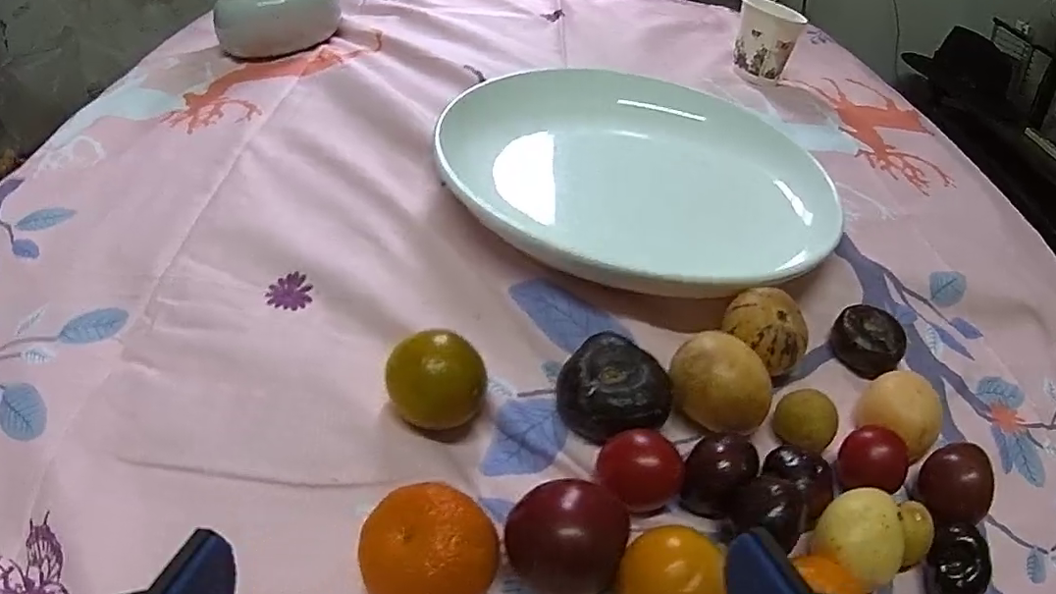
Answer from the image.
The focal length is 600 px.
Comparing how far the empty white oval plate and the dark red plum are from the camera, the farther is the empty white oval plate.
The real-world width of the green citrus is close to 38 mm.
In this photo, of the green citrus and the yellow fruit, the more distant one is the green citrus.
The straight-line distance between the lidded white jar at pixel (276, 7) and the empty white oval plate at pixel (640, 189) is 411 mm.
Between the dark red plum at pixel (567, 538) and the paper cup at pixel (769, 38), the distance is 551 mm.
